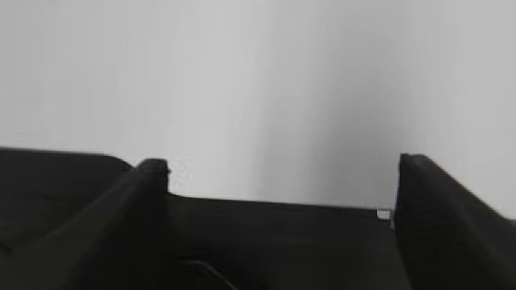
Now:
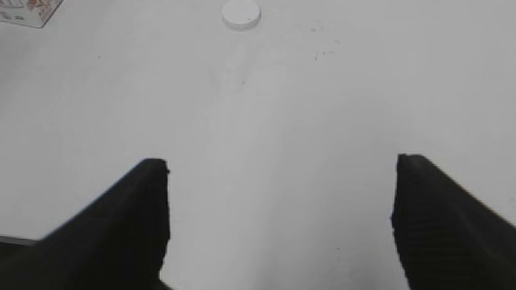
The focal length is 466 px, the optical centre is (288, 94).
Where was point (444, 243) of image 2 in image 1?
on the gripper
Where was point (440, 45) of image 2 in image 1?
out of view
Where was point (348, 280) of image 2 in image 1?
[353, 170]
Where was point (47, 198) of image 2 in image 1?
[12, 99]
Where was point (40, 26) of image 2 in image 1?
out of view
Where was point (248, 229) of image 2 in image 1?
[241, 121]
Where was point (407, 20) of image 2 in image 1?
out of view
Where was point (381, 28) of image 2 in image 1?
out of view
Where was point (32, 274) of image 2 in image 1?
on the gripper
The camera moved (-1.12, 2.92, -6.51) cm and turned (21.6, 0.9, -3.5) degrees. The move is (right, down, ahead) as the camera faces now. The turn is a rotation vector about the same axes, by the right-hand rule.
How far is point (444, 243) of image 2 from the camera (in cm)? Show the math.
Same point in image 1: it moves with the camera, so can't triangulate
Depth ≈ 9.0 cm
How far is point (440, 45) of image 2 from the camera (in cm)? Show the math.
Same point in image 1: out of view, so can't triangulate
Depth ≈ 46.3 cm
